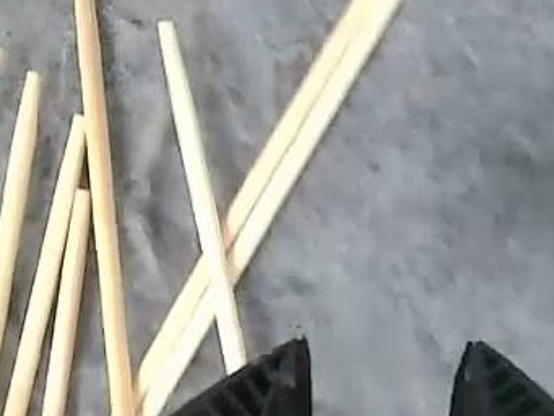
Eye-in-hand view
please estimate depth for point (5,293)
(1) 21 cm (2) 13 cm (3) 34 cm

(1) 21 cm

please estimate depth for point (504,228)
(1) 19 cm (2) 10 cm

(1) 19 cm

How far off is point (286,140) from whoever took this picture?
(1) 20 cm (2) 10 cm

(1) 20 cm

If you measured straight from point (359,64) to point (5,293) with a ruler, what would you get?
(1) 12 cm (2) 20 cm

(1) 12 cm

